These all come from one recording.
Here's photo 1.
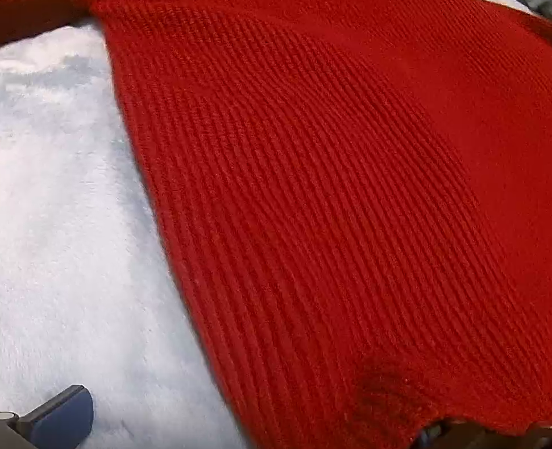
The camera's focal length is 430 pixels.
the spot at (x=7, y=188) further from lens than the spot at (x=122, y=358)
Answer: Yes
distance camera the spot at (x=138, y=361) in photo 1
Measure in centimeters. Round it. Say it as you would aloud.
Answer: Thirteen centimetres
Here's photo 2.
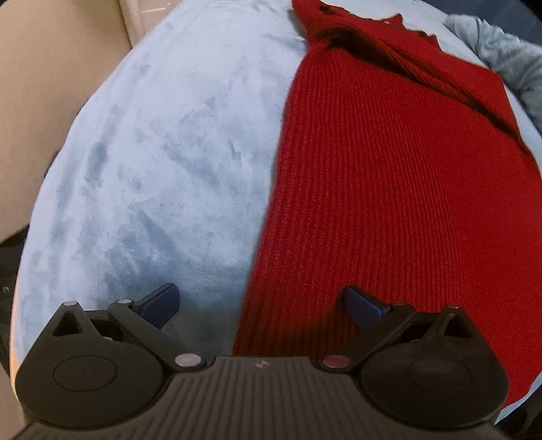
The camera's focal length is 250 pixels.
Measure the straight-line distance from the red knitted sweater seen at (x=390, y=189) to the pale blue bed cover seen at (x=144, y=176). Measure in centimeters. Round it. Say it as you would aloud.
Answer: Nineteen centimetres
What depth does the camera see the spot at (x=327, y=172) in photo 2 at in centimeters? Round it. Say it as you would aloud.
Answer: Seventeen centimetres
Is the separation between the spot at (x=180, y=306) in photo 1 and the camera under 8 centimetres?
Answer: No
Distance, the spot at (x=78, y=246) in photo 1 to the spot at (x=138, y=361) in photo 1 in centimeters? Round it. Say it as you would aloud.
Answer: Six centimetres
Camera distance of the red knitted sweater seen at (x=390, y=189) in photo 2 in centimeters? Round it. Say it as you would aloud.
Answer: Eighteen centimetres
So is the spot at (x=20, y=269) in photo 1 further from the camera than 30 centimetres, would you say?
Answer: No
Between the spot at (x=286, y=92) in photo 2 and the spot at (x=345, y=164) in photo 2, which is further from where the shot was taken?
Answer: The spot at (x=286, y=92) in photo 2
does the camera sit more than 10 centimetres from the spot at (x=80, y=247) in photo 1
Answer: Yes
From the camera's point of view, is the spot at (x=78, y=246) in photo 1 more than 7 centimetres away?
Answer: Yes
